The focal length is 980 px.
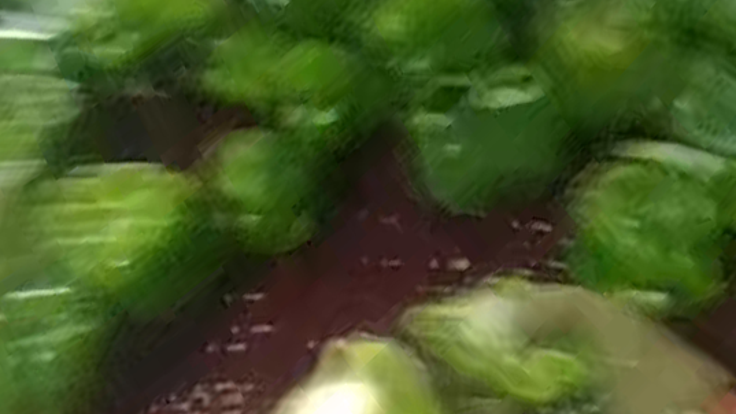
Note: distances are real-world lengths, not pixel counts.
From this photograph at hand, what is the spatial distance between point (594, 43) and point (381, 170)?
156 millimetres

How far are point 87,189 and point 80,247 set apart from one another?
3.9 cm

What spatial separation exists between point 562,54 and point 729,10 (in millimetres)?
100

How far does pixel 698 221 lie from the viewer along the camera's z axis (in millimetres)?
544

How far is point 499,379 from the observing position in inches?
18.47

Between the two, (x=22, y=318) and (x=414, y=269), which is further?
(x=414, y=269)

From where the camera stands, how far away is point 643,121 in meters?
0.637

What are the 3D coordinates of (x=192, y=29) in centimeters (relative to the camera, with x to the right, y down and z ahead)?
(-11.2, -11.3, 62.8)

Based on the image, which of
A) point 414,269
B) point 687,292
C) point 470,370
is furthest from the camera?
point 414,269

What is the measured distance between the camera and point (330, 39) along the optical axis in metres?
0.625

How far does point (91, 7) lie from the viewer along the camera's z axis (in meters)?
0.616

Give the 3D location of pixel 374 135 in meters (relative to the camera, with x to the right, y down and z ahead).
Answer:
(0.004, -0.044, 0.606)

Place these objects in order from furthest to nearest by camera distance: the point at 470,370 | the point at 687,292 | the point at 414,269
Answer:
the point at 414,269
the point at 687,292
the point at 470,370

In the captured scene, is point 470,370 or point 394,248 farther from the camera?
point 394,248

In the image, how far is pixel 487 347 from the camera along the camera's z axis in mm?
479

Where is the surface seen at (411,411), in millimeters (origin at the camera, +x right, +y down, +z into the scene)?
(19, 89, 426)

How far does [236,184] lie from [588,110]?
0.741ft

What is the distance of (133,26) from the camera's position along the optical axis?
2.035 ft

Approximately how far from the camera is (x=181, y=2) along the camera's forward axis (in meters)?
0.623

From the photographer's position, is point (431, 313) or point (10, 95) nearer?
point (431, 313)

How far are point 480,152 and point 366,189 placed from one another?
7.4 cm

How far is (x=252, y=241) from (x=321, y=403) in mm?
157

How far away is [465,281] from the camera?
1.930 ft
